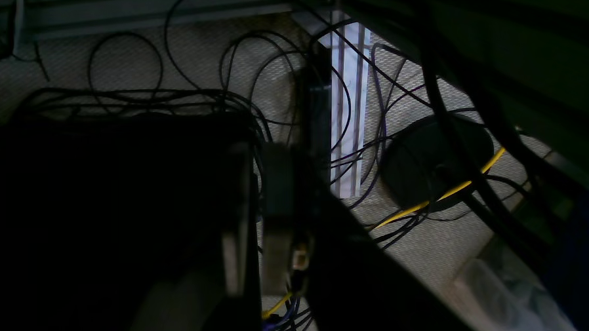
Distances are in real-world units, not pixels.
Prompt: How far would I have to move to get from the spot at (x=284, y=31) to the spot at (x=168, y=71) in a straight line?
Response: roughly 218 mm

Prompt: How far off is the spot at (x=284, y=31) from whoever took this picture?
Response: roughly 626 mm

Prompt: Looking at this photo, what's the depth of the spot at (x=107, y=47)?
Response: roughly 600 mm

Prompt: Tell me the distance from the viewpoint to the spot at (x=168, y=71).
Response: roughly 634 mm

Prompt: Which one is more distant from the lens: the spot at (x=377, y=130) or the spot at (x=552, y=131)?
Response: the spot at (x=377, y=130)

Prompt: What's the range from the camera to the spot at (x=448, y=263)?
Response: roughly 898 mm

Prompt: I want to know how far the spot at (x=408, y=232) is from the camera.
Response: roughly 835 mm

